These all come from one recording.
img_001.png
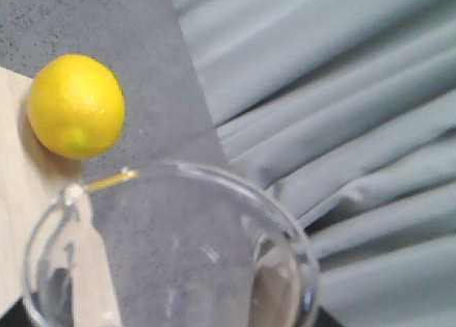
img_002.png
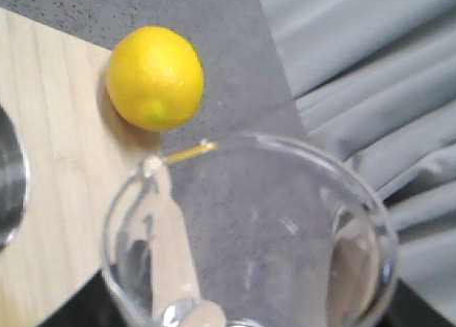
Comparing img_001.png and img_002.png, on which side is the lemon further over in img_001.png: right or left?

left

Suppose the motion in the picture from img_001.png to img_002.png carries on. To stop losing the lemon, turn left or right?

right

